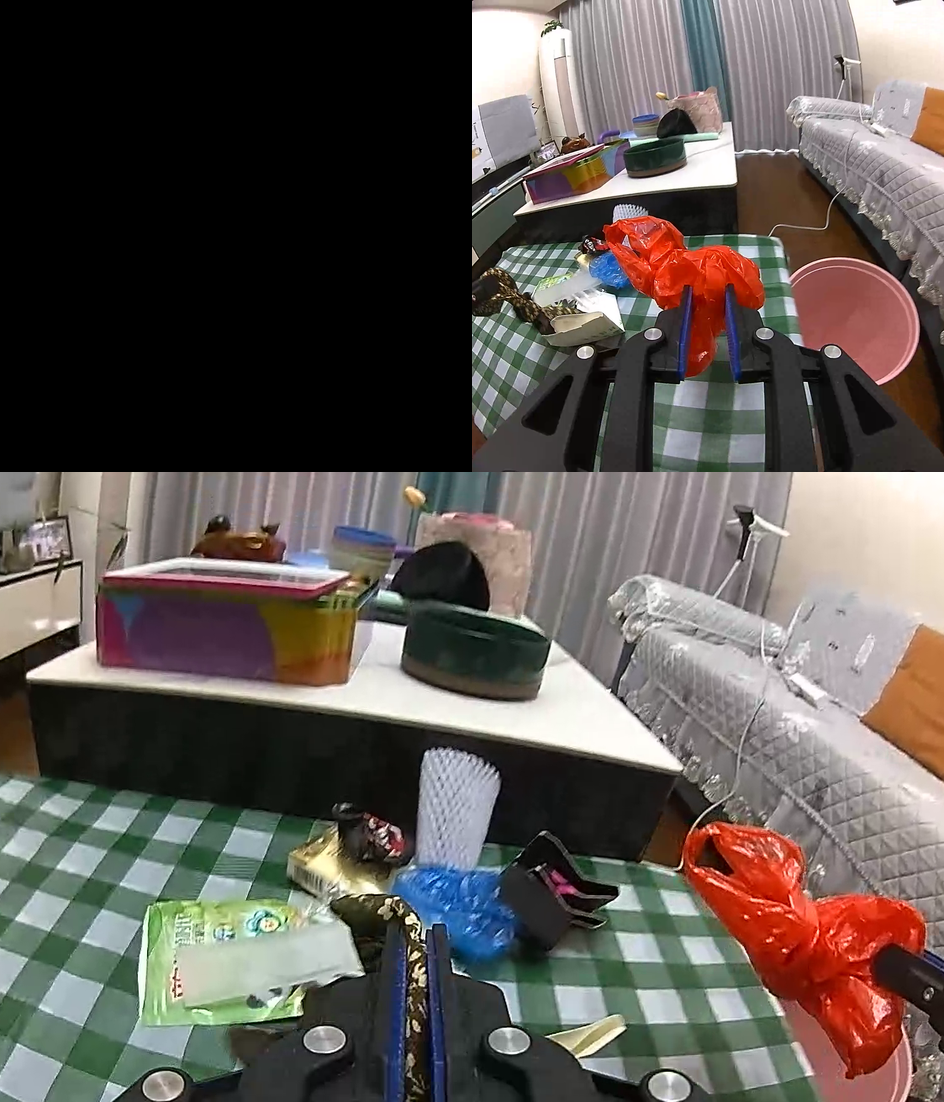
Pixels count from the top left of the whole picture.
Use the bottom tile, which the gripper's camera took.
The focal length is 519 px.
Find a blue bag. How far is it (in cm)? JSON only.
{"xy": [461, 905], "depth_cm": 29.5}
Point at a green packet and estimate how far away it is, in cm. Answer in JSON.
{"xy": [217, 934], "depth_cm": 28.9}
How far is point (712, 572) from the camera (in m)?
1.924
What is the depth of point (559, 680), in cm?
58.4
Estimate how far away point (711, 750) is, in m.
1.106
